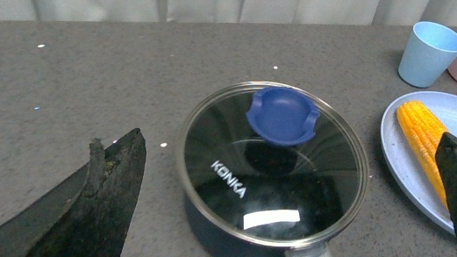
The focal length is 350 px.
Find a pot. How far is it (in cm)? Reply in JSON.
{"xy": [273, 166], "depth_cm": 29.6}
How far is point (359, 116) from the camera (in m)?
0.492
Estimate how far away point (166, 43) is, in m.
0.549
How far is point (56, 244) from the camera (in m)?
0.063
